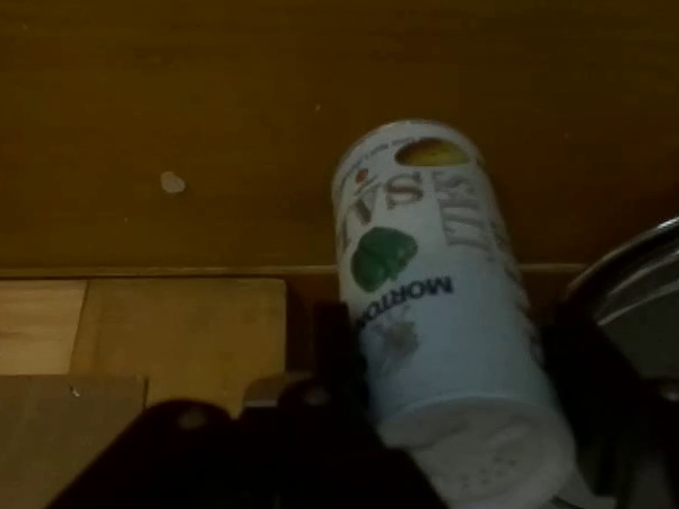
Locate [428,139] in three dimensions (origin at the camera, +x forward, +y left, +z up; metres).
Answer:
(0.186, -0.020, 0.026)

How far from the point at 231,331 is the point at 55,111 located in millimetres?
92

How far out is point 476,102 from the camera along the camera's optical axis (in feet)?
0.786

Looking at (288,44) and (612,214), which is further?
(612,214)

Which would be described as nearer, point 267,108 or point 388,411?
point 388,411

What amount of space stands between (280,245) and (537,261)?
3.53 inches

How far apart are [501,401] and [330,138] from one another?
0.416ft

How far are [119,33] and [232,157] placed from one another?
0.170 ft

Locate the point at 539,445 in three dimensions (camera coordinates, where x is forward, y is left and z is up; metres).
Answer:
(0.148, -0.035, -0.034)

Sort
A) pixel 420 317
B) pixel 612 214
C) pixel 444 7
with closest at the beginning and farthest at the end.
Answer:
1. pixel 420 317
2. pixel 444 7
3. pixel 612 214

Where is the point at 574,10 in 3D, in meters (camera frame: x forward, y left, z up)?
(0.218, -0.061, 0.064)

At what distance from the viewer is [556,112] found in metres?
0.243

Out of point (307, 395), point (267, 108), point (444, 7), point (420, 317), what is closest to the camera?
point (307, 395)

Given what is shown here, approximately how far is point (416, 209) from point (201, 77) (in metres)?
0.091

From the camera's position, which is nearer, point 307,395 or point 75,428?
point 307,395

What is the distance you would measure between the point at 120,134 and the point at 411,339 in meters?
0.135

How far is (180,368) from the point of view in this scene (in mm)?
270

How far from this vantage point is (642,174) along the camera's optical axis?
0.860 ft

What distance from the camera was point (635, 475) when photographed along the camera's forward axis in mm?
131

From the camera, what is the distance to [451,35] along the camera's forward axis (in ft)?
0.731

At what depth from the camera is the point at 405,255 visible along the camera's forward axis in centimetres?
16.3

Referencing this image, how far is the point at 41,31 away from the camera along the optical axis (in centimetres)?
21.9

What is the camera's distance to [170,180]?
0.851 feet
